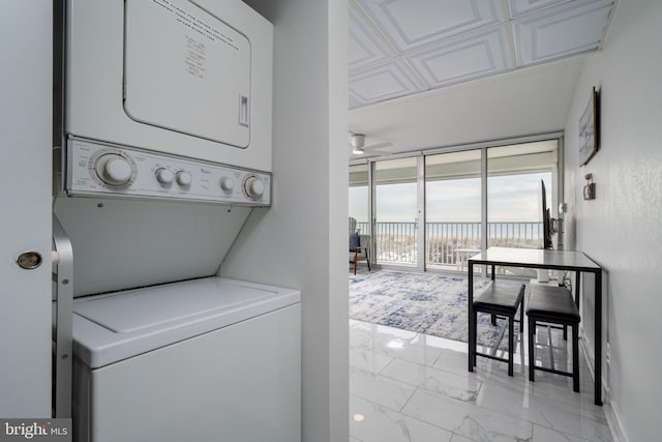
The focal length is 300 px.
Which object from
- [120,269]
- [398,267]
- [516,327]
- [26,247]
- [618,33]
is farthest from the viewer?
[398,267]

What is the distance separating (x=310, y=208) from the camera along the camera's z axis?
1062mm

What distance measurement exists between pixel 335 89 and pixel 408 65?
1764 millimetres

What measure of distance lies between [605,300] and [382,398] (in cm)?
146

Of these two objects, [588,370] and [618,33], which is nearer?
[618,33]

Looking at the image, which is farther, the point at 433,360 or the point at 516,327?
the point at 516,327

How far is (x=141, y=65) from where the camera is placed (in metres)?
0.78

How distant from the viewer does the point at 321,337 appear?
3.42ft

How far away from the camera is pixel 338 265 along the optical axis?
1074mm

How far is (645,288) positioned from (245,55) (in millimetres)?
1743

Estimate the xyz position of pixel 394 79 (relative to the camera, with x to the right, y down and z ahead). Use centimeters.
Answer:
(57, -128, 274)

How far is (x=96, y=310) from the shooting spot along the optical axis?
833 mm

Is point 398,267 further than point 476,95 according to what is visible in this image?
Yes

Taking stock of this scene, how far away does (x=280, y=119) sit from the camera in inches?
45.1

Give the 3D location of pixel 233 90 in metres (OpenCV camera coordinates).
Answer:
(-0.33, -0.43, 1.01)

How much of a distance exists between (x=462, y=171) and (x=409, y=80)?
11.0ft

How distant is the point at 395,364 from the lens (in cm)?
220

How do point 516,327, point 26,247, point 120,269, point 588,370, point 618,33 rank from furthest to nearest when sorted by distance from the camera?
point 516,327, point 588,370, point 618,33, point 120,269, point 26,247

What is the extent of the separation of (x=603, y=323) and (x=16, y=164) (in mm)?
2685

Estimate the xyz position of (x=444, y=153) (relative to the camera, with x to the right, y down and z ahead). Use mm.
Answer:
(2056, -1221, 5520)

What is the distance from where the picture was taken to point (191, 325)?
0.73 m

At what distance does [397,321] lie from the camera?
10.2 feet

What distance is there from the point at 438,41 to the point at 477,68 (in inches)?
23.6
